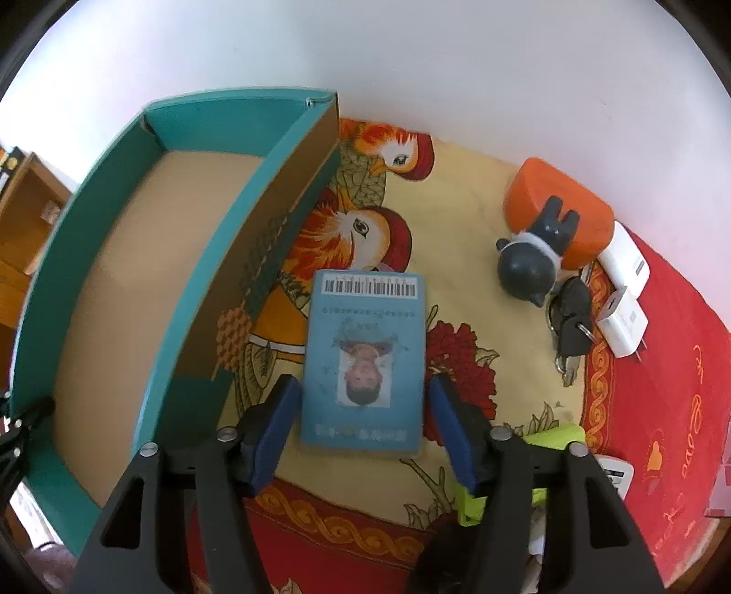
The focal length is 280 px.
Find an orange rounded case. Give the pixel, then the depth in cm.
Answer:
[591,230], 10.7 cm

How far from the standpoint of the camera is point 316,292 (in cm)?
12.7

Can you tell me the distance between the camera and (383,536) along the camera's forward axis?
0.099 meters

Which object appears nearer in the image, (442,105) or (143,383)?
(143,383)

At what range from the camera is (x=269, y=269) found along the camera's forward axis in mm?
125

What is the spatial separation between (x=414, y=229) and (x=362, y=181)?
0.046m

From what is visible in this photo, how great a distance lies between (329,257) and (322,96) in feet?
0.296

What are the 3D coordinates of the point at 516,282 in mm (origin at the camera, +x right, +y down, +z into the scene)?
(70, -12, 117)

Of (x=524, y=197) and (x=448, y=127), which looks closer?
(x=524, y=197)

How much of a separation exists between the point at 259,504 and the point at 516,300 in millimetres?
167

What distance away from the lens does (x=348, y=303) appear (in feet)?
0.409

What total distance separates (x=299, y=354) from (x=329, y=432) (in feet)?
0.127

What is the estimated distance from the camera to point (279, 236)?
0.400 feet

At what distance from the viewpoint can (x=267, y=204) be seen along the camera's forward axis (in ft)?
0.328

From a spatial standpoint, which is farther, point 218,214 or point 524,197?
point 218,214

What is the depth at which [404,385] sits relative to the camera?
0.114 m

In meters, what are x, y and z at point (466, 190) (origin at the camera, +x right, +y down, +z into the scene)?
(0.063, -0.073, 0.157)

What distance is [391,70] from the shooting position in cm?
13.2

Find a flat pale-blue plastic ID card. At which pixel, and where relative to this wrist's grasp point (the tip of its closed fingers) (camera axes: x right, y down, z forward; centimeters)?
[363, 361], offset (-0.2, -1.4, -1.2)
